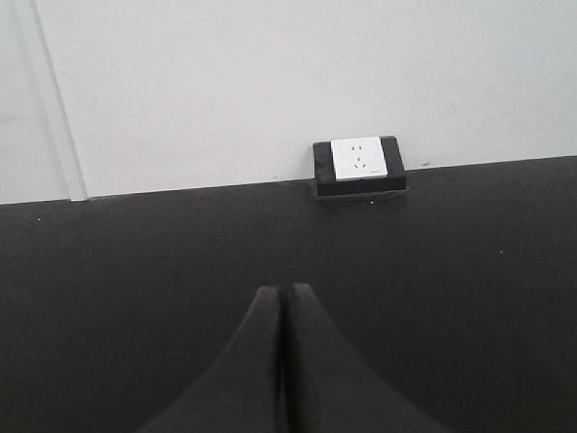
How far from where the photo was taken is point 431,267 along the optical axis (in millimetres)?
576

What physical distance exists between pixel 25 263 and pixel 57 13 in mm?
386

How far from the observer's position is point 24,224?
2.577ft

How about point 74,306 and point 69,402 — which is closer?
point 69,402

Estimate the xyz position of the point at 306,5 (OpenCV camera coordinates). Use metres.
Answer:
(0.027, -0.330, 0.743)

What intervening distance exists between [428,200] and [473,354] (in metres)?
0.34

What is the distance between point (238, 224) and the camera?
2.375ft

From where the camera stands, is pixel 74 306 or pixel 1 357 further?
pixel 74 306

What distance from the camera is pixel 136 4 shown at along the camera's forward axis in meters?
0.73

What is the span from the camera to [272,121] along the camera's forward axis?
0.83m

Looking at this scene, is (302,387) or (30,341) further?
(30,341)

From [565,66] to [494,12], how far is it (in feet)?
0.52

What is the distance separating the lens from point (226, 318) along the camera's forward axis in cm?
51.9

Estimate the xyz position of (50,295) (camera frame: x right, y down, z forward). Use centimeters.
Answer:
(-28.9, 9.5, 59.0)

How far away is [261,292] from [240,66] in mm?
728

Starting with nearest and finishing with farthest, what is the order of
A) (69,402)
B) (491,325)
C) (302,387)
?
1. (302,387)
2. (69,402)
3. (491,325)

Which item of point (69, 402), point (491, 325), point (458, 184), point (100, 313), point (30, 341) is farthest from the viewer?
point (458, 184)

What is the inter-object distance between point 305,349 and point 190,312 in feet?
1.53

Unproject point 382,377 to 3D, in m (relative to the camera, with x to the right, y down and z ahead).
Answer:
(0.080, 0.139, 0.424)

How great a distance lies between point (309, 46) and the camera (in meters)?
0.77

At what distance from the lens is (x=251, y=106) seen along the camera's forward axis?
0.81 metres

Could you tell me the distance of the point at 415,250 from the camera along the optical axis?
24.23 inches

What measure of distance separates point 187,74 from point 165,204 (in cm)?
22.0
